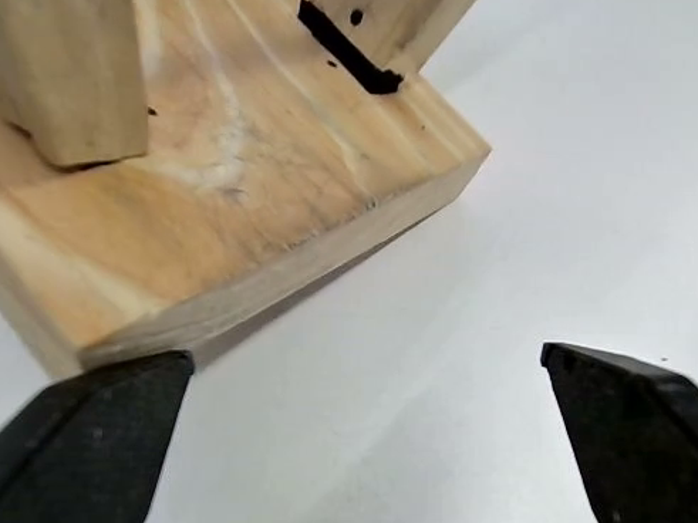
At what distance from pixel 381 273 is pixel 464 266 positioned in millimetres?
33

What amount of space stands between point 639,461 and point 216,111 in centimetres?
11.4

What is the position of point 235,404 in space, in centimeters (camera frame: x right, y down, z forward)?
(-3.6, 4.5, 13.5)

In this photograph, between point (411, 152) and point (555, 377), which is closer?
point (555, 377)

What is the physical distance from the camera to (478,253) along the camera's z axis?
169 mm

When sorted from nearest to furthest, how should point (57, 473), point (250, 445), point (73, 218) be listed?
1. point (57, 473)
2. point (73, 218)
3. point (250, 445)

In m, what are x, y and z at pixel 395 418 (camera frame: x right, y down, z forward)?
(0.015, 0.050, 0.131)

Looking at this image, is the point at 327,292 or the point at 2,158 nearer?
the point at 2,158

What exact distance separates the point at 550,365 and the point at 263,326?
9.2cm

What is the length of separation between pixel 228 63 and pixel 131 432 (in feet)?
0.335

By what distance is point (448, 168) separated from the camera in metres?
0.146

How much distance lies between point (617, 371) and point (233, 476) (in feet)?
0.345

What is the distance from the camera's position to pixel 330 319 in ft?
0.491

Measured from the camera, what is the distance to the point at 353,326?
0.147 metres

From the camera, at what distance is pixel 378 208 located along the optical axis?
0.129 m

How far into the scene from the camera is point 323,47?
0.510ft

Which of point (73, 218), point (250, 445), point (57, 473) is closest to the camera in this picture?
point (57, 473)

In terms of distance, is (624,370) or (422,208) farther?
(422,208)

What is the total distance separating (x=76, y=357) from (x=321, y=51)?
4.74 inches

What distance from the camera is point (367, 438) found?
0.128 metres

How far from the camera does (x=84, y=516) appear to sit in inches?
2.47

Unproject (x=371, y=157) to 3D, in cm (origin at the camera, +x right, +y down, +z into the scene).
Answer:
(0.7, -3.2, 13.6)

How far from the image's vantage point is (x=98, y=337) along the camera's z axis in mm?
81
